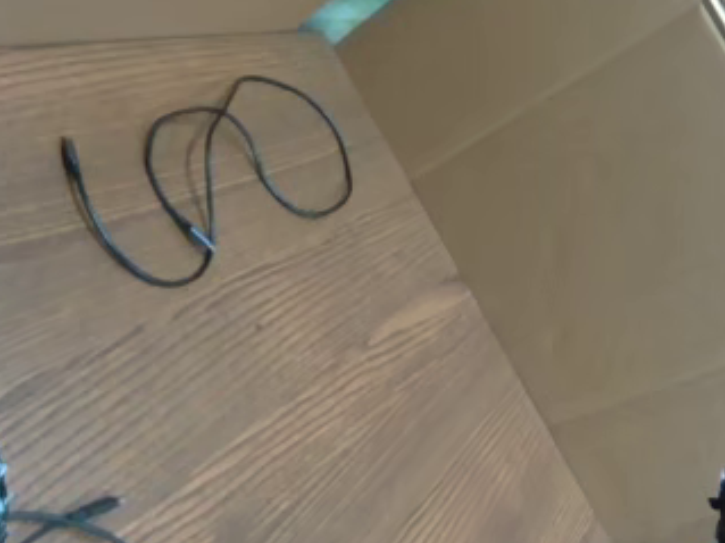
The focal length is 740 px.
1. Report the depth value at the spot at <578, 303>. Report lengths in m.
It's 0.944 m away.
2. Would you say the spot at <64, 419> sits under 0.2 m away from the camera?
no
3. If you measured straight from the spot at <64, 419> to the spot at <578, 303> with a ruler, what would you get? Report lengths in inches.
Straight line: 25.4 in.
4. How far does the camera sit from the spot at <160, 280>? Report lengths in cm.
I'd estimate 62.7 cm.
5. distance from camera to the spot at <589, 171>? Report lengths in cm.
89.2 cm from the camera.
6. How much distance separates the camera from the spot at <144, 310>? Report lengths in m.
About 0.604 m.
